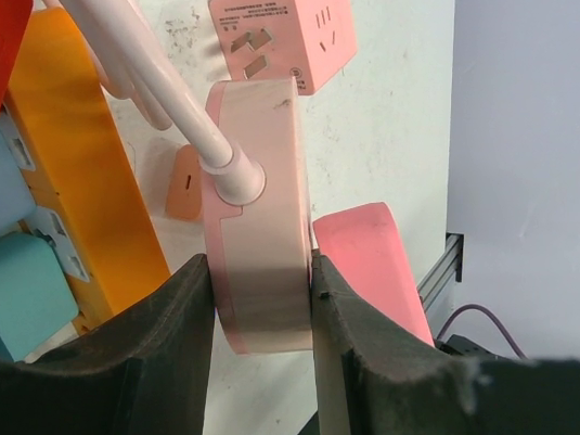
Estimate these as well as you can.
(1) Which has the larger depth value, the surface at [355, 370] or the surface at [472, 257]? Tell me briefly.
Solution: the surface at [472, 257]
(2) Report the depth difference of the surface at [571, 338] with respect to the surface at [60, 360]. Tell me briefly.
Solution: It's 70.7cm farther away.
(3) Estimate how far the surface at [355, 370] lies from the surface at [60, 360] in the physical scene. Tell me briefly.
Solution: About 4.4cm apart.
